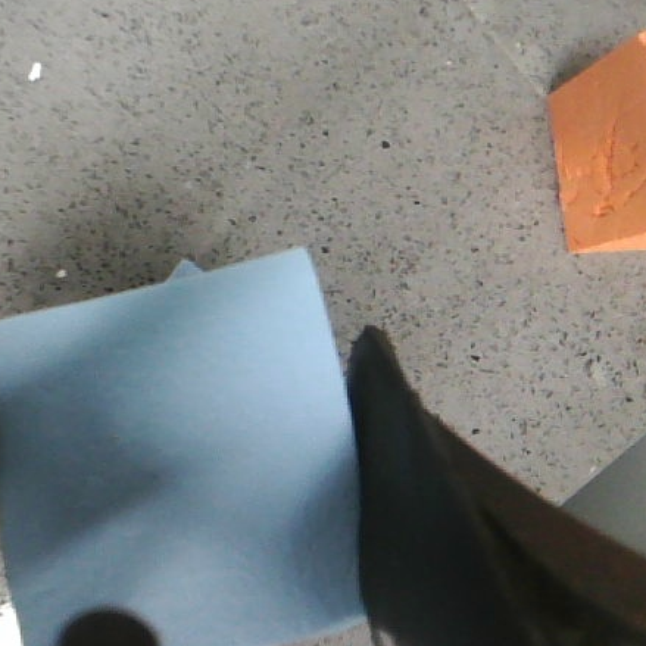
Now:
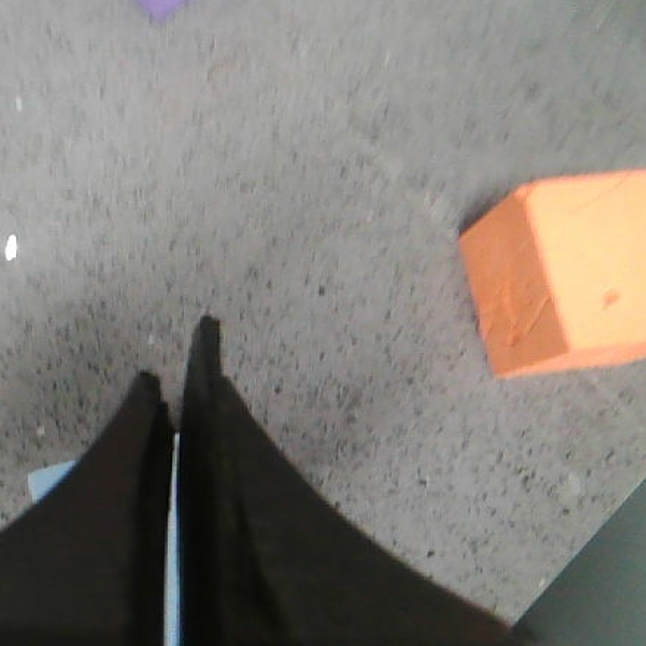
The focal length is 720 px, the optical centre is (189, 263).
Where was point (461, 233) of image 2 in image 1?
[553, 88]
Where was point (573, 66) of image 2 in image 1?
out of view
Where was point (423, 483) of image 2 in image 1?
[475, 359]
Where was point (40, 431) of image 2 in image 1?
[60, 274]
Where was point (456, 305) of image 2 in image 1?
[537, 170]
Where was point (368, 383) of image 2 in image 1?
[427, 249]
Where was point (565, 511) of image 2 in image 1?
[628, 399]
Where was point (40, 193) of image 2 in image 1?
[70, 9]
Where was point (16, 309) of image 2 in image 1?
[39, 140]
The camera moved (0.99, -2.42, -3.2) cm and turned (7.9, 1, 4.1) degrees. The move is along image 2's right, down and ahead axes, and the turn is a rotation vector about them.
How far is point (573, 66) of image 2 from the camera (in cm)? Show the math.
Match in image 1: out of view, so can't triangulate
Estimated depth ≈ 35.7 cm
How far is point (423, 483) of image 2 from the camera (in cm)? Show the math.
Match in image 1: (475, 359)
Lens distortion: small
Without the rotation = (475, 359) rotated by (-7.9, -1, -4.1) degrees = (478, 440)
Shift in x = 478 − 423 = 55 px
Pixels from centre = 478 − 189 = 289 px
Depth = (focal length × move right − pixels from centre × move ahead) ÷ shift = (720 × 0.99 − 289 × (-3.2)) ÷ 55 = (712.8 − (-924.8)) ÷ 55 = 1637.6 ÷ 55 = 29.8 cm
